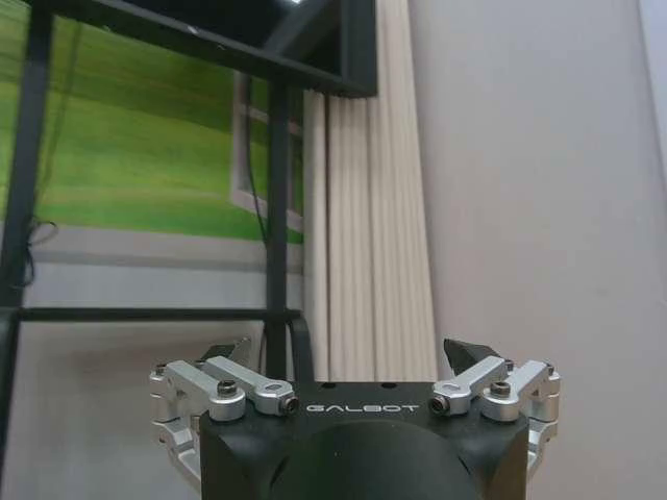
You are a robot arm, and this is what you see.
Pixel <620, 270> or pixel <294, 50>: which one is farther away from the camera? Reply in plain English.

Pixel <294, 50> is the farther one.

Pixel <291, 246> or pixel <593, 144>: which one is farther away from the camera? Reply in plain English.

Pixel <291, 246> is the farther one.

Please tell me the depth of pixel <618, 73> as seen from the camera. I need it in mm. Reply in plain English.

Somewhere near 808 millimetres.

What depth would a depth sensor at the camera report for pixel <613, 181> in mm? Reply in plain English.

Depth: 807 millimetres.

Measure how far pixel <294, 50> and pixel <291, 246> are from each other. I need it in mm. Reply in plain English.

Somewhere around 500 millimetres.

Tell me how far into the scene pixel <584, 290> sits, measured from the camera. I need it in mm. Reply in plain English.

Roughly 843 millimetres.

